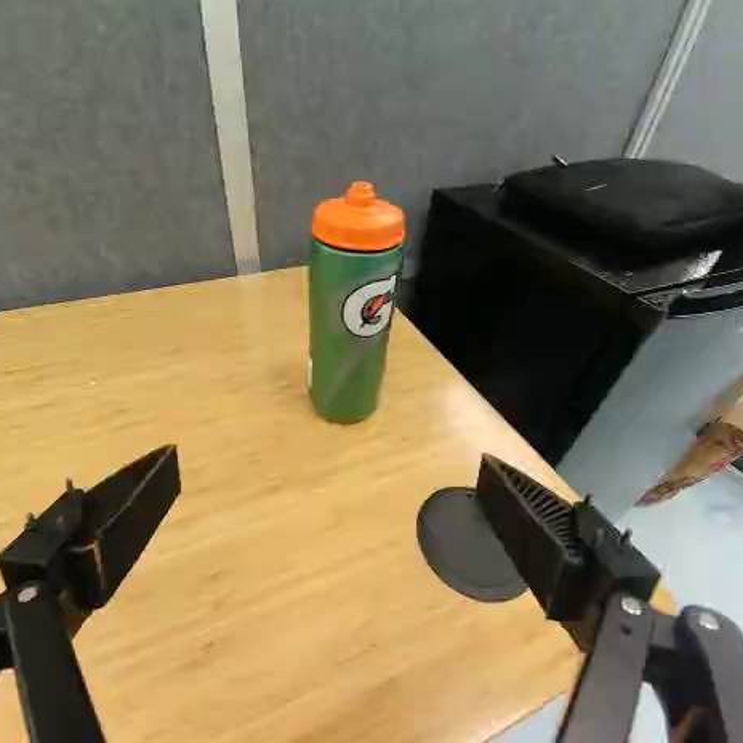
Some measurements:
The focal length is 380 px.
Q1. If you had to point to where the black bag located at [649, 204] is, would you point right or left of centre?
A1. Right

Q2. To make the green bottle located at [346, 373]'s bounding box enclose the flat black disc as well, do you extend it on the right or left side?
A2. Right

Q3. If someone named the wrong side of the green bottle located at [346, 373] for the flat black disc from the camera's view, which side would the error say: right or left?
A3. Left

